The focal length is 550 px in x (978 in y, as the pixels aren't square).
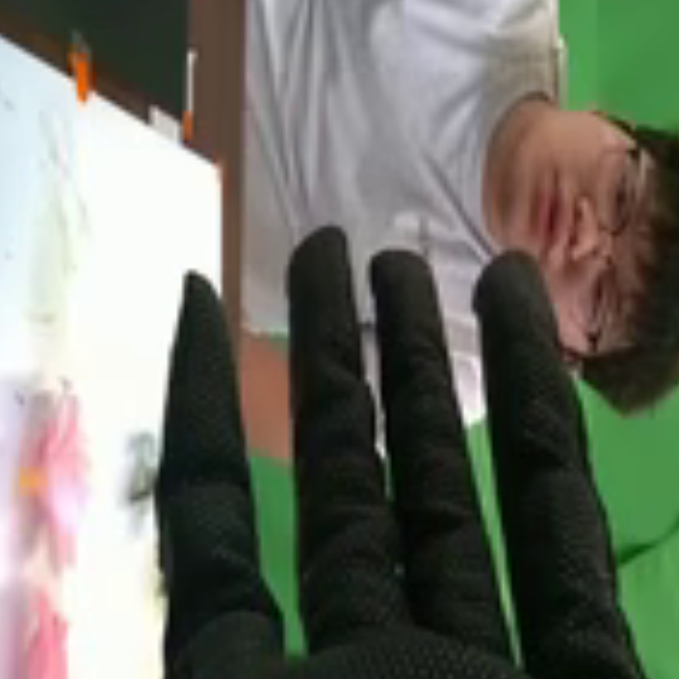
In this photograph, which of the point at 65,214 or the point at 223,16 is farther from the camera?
the point at 223,16

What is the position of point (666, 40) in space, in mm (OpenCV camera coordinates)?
(806, -416, 1258)

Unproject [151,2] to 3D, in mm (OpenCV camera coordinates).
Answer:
(-112, -114, 350)

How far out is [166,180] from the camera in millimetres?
375

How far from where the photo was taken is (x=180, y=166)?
0.40 m

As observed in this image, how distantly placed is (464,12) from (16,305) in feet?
1.80

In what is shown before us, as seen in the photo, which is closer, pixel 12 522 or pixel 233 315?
pixel 12 522

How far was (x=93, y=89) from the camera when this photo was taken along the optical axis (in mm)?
297

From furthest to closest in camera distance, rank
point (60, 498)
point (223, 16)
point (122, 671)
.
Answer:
point (223, 16) > point (122, 671) > point (60, 498)

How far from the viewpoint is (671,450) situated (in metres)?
1.28

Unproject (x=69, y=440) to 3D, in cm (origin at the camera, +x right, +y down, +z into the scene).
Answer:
(-11.6, 2.5, 25.3)

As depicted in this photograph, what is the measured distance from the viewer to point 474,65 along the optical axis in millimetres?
664

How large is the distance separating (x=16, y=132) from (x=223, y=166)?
0.775 ft

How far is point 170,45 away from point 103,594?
197mm

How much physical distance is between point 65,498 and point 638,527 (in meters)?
1.39

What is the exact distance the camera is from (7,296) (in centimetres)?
24.4

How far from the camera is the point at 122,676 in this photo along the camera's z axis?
0.34 m

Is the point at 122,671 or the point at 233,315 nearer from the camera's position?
the point at 122,671

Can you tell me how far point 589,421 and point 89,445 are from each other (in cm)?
127.2

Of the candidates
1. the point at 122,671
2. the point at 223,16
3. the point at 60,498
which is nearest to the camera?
the point at 60,498

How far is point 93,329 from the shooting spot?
304 millimetres

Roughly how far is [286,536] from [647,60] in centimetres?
116.8

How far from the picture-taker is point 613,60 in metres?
1.27
